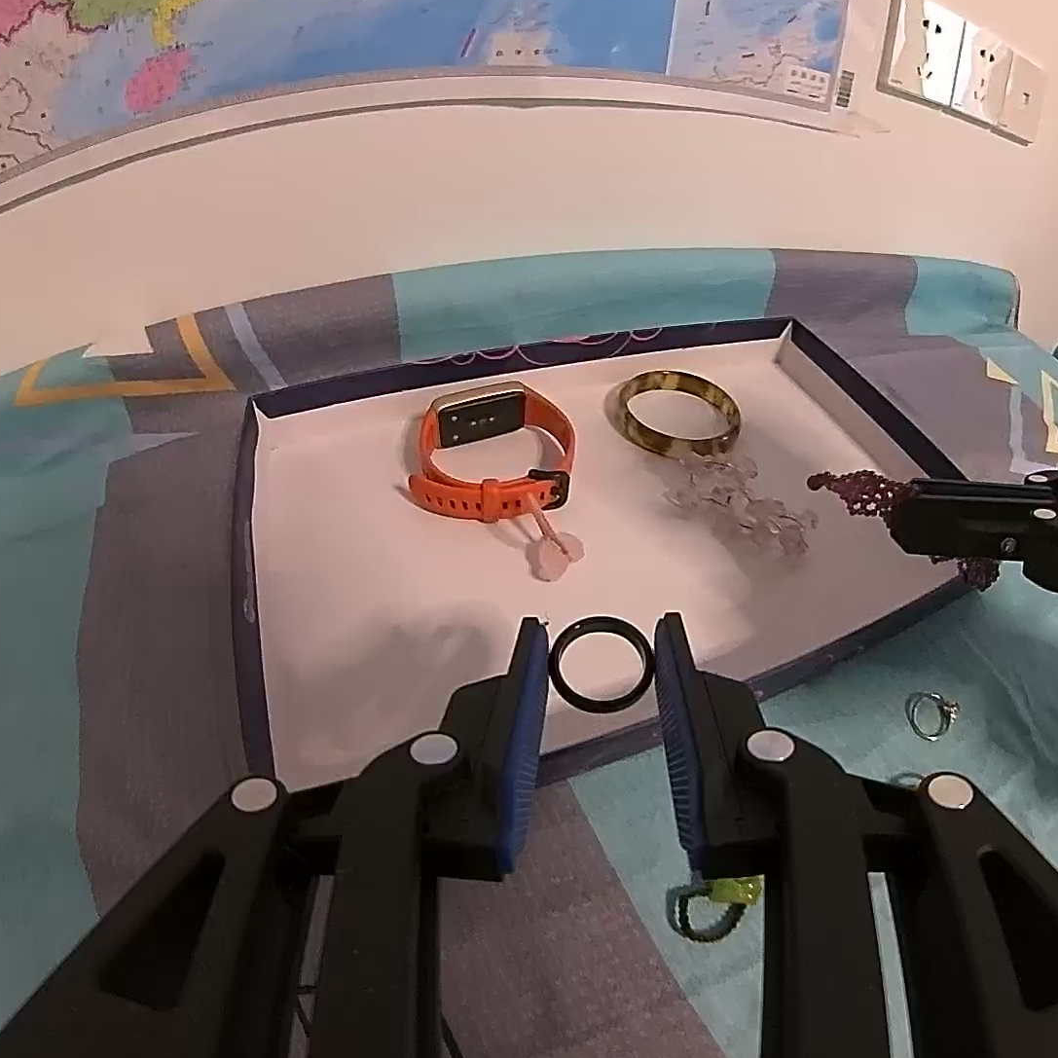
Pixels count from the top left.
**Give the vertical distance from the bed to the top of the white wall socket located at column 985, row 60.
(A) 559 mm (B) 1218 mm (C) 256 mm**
C

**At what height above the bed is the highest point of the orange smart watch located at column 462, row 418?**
22 mm

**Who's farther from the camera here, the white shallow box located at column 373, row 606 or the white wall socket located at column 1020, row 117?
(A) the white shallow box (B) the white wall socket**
B

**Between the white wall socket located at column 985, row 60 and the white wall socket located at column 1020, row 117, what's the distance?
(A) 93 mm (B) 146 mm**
A

